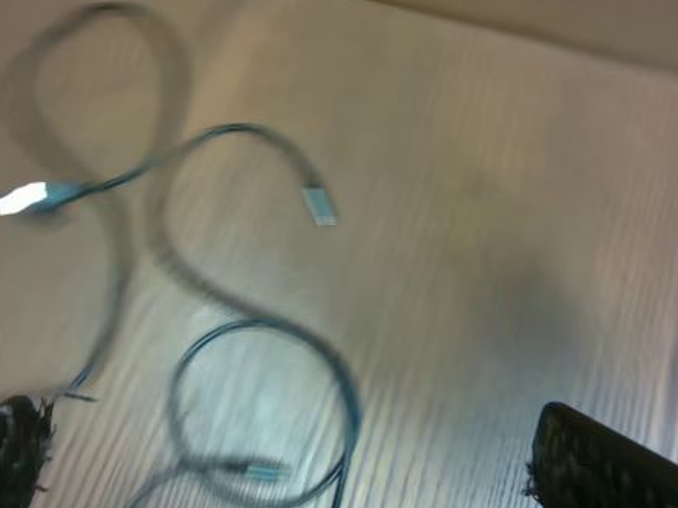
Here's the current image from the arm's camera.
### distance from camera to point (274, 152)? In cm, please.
35.3 centimetres

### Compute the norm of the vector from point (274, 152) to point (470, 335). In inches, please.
7.2 inches

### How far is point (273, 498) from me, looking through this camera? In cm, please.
32.2 centimetres

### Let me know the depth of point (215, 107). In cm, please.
35.8 centimetres

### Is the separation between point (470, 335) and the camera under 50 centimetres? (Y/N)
Y

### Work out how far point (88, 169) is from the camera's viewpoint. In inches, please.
13.8 inches

